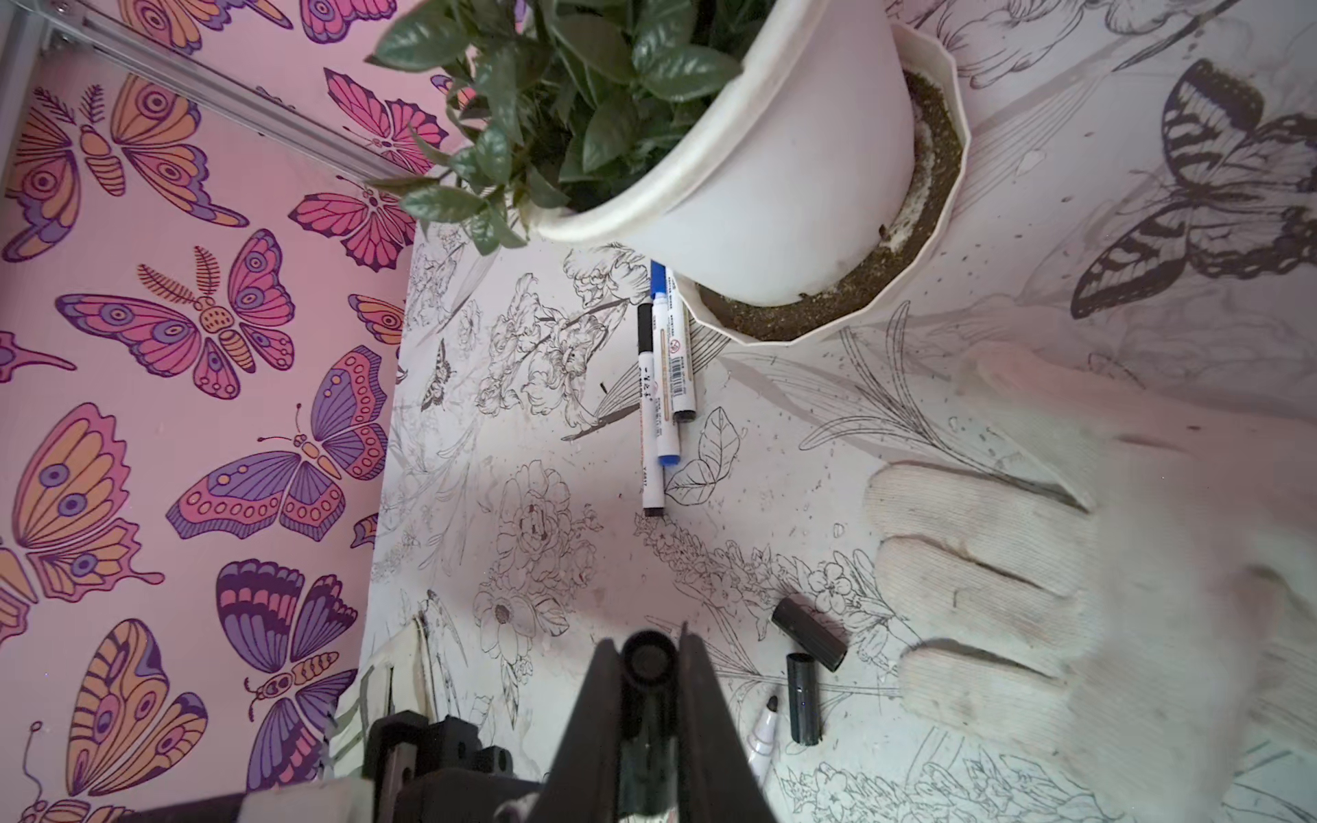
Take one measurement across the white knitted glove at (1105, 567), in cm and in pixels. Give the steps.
Actual size ~ 12.6 cm
Edges: (1054, 763), (1152, 393)
Size in the image = sqrt((1152 - 1054)**2 + (763 - 393)**2) = 383 px
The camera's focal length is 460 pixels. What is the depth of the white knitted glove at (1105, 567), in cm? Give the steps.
Distance from the camera = focal length * actual size / size in the image = 460 * 12.6 / 383 = 15.1 cm
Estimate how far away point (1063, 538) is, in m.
0.168
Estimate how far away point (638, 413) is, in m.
0.328
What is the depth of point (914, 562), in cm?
19.9
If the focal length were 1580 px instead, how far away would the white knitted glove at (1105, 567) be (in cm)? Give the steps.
Distance from the camera = focal length * actual size / size in the image = 1580 * 12.6 / 383 = 52.0 cm
